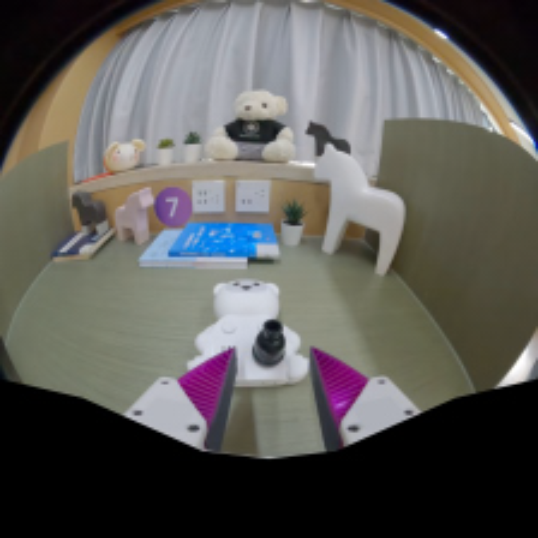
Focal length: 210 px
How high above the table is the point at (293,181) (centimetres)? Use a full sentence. Relative to the table, the height of the point at (293,181) is 15.4 cm.
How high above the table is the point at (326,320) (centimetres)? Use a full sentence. Measured up from the table, the point at (326,320) is at 0.0 cm.
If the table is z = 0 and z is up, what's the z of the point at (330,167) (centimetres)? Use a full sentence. Relative to the table, the height of the point at (330,167) is 21.0 cm.
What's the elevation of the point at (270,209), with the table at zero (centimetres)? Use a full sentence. Measured up from the table, the point at (270,209) is at 7.6 cm.
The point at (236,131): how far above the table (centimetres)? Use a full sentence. Relative to the table, the height of the point at (236,131) is 28.9 cm.
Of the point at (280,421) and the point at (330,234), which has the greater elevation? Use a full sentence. Of the point at (280,421) and the point at (330,234), the point at (330,234) is higher.
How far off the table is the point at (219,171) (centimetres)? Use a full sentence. Measured up from the table, the point at (219,171) is at 17.4 cm.
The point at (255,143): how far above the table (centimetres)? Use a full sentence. Relative to the table, the height of the point at (255,143) is 25.0 cm.
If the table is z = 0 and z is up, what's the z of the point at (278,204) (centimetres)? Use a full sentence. Relative to the table, the height of the point at (278,204) is 8.9 cm.
